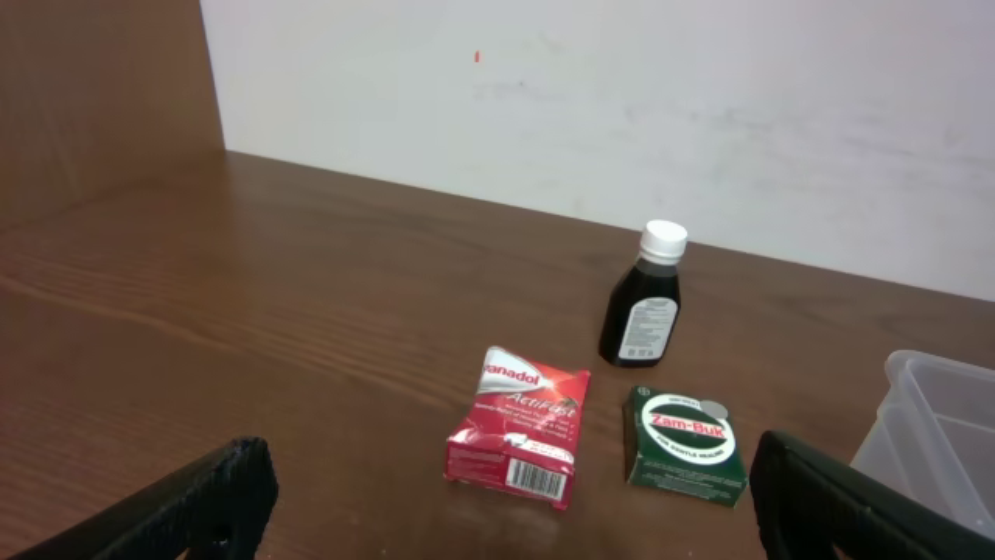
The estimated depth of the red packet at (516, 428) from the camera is 27 centimeters.
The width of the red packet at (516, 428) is 6 centimeters.
